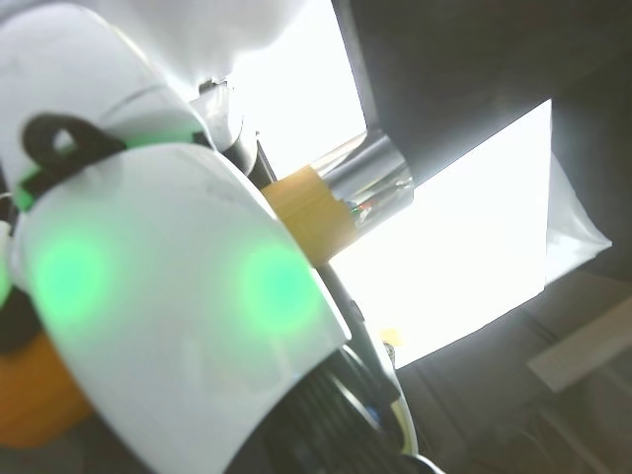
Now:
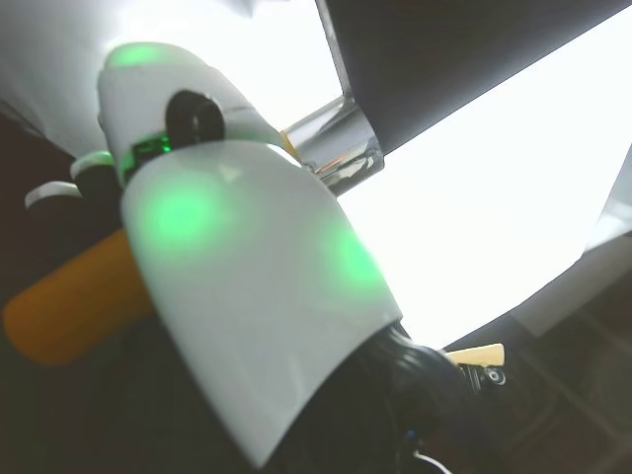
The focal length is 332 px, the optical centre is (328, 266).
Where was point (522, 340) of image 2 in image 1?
[541, 395]
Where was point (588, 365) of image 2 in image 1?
[617, 432]
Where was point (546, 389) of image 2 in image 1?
[568, 454]
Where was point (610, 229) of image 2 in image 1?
[563, 261]
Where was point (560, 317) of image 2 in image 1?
[582, 374]
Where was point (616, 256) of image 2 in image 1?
out of view
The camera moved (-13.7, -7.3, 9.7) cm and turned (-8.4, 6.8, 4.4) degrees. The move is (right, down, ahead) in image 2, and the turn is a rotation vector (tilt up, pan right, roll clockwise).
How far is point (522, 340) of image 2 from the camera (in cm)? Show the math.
Match in image 1: (541, 395)
Lens distortion: too large to triangulate
Depth ≈ 184.6 cm
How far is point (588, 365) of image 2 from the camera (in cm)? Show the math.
Match in image 1: (617, 432)
Lens distortion: too large to triangulate
Depth ≈ 173.5 cm
